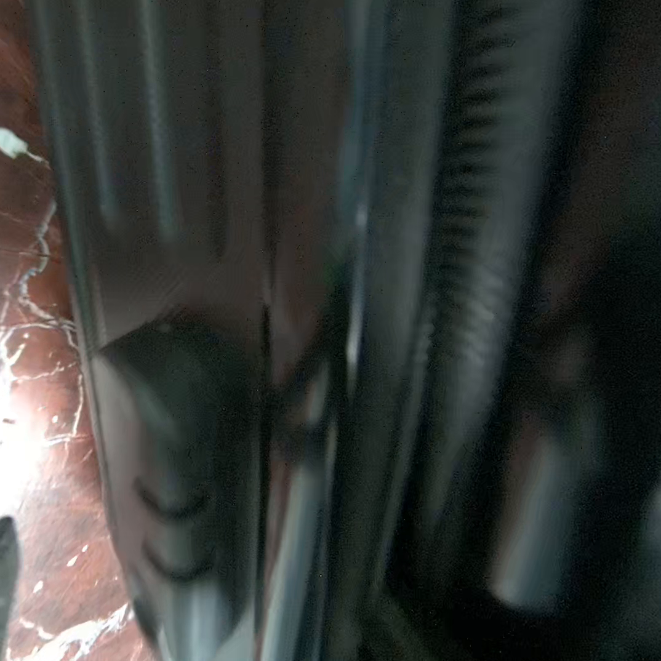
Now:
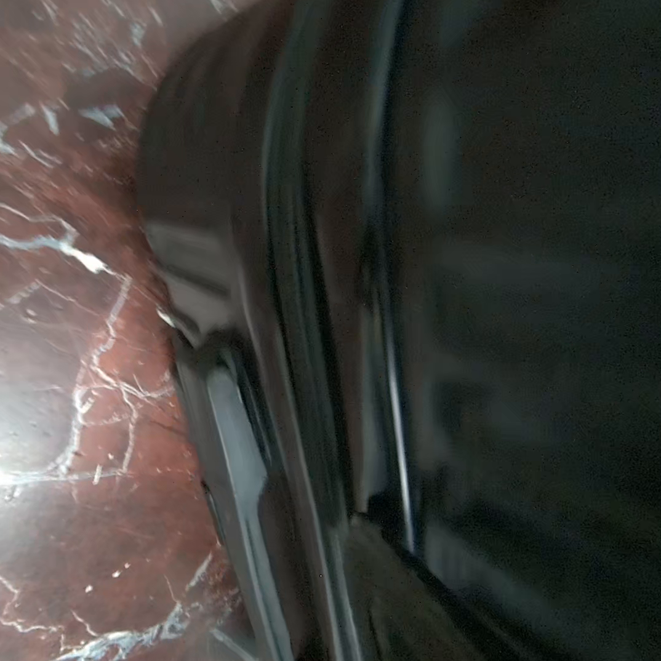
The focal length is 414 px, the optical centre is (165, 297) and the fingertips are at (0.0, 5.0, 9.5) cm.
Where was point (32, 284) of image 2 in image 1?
out of view
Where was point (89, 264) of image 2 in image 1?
[3, 143]
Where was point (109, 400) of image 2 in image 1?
[47, 345]
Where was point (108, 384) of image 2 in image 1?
[44, 322]
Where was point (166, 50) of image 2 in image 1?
out of view
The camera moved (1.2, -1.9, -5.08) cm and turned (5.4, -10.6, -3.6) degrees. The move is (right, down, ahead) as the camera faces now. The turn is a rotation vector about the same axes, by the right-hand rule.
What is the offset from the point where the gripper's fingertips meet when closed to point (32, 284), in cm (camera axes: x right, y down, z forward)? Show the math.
Match in image 1: out of view, so can't triangulate
Depth by eye ~ 17.3 cm
Right of the camera = (x - centre x) * depth / focal length = (32 - 165) * 17.3 / 414 = -5.6 cm
Down from the camera = (y - centre y) * depth / focal length = (284 - 297) * 17.3 / 414 = -0.5 cm
From the fingertips = (right, down, depth) - fingertips = (-5.6, -0.5, 17.3) - (0.0, 5.0, 9.5) = (-5.6, -5.5, 7.8) cm
Is that point where the fingertips would close? no
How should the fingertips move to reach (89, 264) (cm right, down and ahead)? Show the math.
Match in image 1: (3, 143)
Lens distortion: small
Without the rotation = (3, 143) rotated by (-5.4, 10.6, 3.6) degrees = (97, 186)
Parallax in y = 186 - 264 = -78 px
Pixels from centre = 186 - 297 = -111 px
Depth = (focal length * move down - pixels from centre * move ahead) / parallax = (414 * (-1.9) - (-111) * (-5.08)) / (-78) = (-786.6 - 563.88) / (-78) = -1350.48 / (-78) = 17.3 cm
Right of the camera = (x - centre x) * depth / focal length = (89 - 165) * 17.3 / 414 = -3.2 cm
Down from the camera = (y - centre y) * depth / focal length = (264 - 297) * 17.3 / 414 = -1.4 cm
From the fingertips = (right, down, depth) - fingertips = (-3.2, -1.4, 17.3) - (0.0, 5.0, 9.5) = (-3.2, -6.4, 7.8) cm
Is that point where the fingertips would close? no
